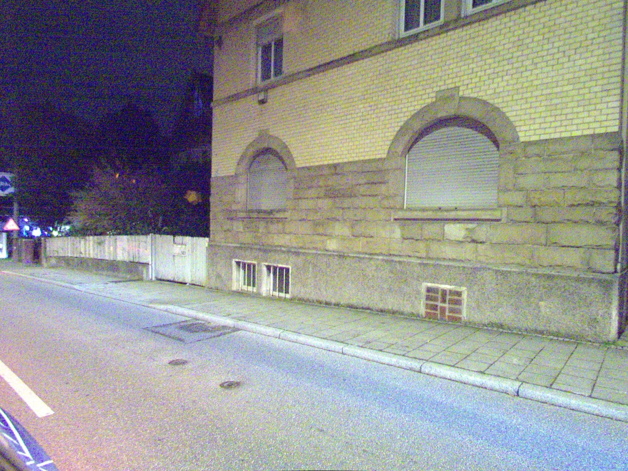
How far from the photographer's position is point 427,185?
6.83 m

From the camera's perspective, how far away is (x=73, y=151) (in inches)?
1124

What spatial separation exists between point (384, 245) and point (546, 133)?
307cm

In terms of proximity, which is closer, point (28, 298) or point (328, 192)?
point (328, 192)

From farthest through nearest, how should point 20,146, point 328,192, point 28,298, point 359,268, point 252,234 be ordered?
point 20,146
point 28,298
point 252,234
point 328,192
point 359,268

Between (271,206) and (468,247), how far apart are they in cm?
506

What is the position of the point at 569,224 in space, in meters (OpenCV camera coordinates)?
(3.43, -0.14, 5.16)

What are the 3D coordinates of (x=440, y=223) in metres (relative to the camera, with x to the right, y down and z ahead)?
(2.10, -0.19, 6.43)

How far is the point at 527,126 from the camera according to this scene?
219 inches

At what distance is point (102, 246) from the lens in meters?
16.3

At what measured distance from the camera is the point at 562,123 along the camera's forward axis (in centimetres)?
525

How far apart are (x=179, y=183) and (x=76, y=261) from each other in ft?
23.1

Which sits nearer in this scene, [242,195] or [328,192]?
[328,192]

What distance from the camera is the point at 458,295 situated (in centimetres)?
612

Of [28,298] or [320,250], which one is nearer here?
[320,250]

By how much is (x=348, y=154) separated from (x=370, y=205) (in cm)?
113

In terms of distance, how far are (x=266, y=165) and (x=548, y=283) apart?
21.8 feet

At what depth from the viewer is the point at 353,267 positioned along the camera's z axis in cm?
758

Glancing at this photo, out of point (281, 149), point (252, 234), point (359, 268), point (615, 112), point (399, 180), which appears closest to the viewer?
point (615, 112)

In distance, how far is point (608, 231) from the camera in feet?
16.1

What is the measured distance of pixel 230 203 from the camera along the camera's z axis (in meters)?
10.4

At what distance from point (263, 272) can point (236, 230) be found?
1476 mm

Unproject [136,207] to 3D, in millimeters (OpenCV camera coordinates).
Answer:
(-7832, -1186, 17469)
